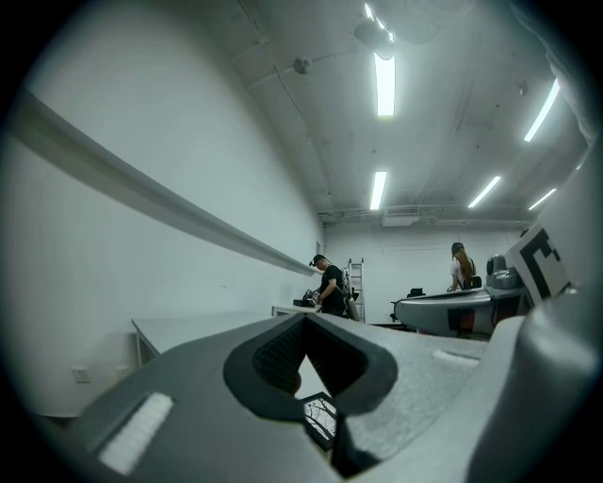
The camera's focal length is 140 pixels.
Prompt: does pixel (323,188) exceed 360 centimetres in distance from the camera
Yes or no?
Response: No

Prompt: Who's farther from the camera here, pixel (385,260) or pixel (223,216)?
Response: Pixel (385,260)

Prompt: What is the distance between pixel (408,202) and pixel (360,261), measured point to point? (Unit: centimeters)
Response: 213 centimetres

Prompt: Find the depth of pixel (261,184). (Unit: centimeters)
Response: 150 centimetres

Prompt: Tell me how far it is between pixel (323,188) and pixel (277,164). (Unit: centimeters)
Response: 132 centimetres

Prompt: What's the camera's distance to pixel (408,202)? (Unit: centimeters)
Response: 329 centimetres

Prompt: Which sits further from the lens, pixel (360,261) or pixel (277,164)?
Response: Pixel (360,261)

